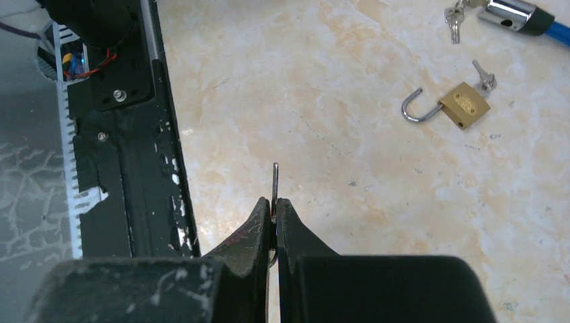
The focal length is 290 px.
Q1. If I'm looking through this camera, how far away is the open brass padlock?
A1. Roughly 27.9cm.

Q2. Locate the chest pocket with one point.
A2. I can't see the chest pocket here.

